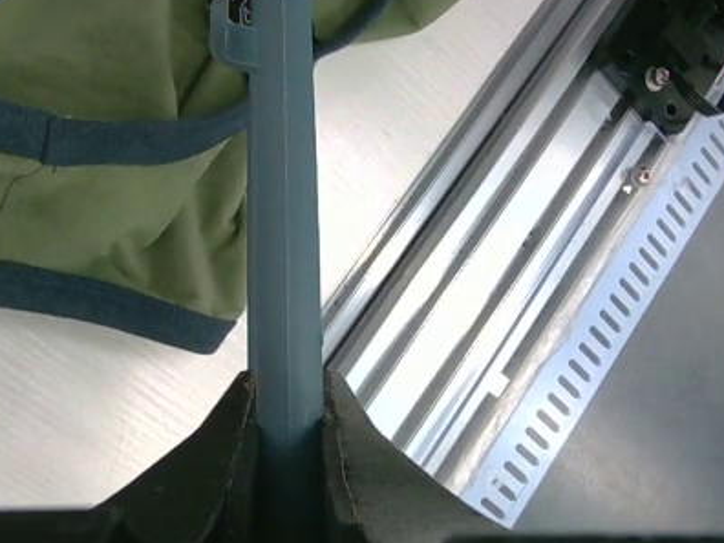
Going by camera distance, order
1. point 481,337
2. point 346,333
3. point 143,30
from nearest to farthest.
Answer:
1. point 143,30
2. point 346,333
3. point 481,337

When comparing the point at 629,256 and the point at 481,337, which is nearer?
the point at 481,337

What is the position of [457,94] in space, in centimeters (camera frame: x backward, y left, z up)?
(-36.4, -4.7, 8.8)

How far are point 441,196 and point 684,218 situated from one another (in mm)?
161

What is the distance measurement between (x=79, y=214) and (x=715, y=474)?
1.303ft

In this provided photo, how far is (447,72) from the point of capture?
361mm

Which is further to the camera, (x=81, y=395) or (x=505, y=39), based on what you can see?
(x=505, y=39)

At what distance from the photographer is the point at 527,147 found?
15.13 inches

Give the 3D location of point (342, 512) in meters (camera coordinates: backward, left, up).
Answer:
(-0.079, 0.002, -0.027)

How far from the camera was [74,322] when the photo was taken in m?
0.28

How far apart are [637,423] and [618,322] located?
0.06 metres

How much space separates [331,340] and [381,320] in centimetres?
2.7

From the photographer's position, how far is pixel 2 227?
0.743ft

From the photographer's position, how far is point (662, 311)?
1.393ft

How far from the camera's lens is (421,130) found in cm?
35.5

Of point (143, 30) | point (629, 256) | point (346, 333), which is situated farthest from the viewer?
point (629, 256)

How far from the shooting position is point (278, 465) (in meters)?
0.11

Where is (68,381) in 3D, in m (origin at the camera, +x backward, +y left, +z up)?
(-0.278, 0.119, -0.045)

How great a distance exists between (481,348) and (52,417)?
20.9 centimetres

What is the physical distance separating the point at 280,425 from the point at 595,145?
13.31 inches

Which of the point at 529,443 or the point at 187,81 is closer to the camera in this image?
the point at 187,81

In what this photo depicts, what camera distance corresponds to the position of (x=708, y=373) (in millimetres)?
442

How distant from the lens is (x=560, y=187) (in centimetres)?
39.3
